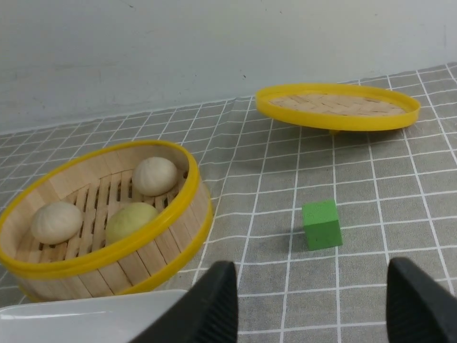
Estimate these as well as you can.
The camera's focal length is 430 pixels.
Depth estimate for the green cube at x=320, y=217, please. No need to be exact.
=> 42 cm
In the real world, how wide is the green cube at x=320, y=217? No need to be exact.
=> 3 cm
